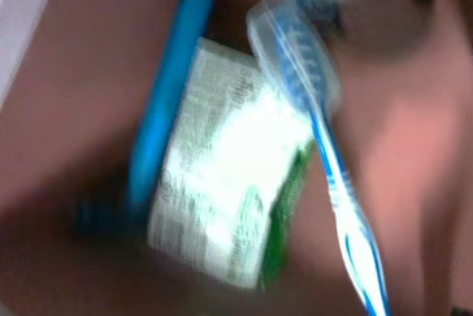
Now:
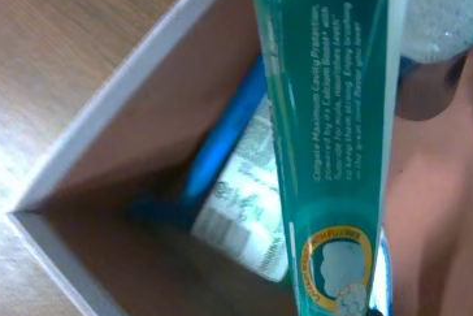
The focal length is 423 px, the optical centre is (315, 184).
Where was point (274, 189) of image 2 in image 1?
[223, 185]
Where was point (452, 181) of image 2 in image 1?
[446, 130]
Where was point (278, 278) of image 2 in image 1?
[250, 286]
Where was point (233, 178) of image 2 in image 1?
[176, 177]
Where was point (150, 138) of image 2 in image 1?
[61, 149]
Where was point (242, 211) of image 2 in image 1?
[193, 214]
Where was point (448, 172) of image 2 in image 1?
[440, 119]
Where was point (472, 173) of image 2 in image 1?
[470, 116]
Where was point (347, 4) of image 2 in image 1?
moved
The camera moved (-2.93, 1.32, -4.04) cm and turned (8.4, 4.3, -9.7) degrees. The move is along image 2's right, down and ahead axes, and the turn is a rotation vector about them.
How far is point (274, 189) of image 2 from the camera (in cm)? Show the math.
Same point in image 1: (223, 185)
Lens distortion: small
Without the rotation = (223, 185) rotated by (-8.4, -4.3, 9.7) degrees = (184, 229)
Parallax in x = 184 - 274 = -90 px
Pixels from centre = 184 - 315 = -131 px
Depth = (focal length · move right - pixels from centre · move ahead) / parallax = (423 · (-2.93) - (-131) · (-4.04)) / (-90) = (-1239.39 - 529.24) / (-90) = -1768.63 / (-90) = 19.7 cm
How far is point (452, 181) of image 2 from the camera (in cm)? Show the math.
Same point in image 1: (446, 130)
Lens distortion: small
Without the rotation = (446, 130) rotated by (-8.4, -4.3, 9.7) degrees = (413, 212)
Parallax in x = 413 - 452 = -39 px
Pixels from centre = 413 - 315 = 98 px
Depth = (focal length · move right - pixels from centre · move ahead) / parallax = (423 · (-2.93) - 98 · (-4.04)) / (-39) = (-1239.39 - (-395.92)) / (-39) = -843.47 / (-39) = 21.6 cm
